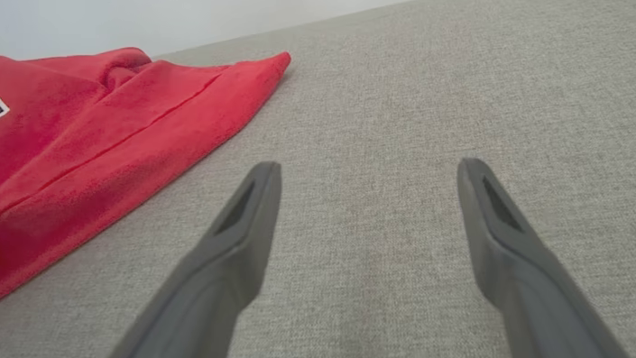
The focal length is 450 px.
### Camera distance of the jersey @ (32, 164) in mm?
Around 250 mm.

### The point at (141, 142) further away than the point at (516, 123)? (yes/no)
yes

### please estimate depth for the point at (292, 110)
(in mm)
The depth is 283 mm.

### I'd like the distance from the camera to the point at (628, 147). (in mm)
Maybe 177 mm.

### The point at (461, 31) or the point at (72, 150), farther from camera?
The point at (461, 31) is more distant.

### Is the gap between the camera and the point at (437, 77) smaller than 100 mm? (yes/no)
no

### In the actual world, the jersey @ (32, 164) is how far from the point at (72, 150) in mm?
I'd say 19 mm.

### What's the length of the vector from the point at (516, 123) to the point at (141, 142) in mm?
About 208 mm, straight-line.

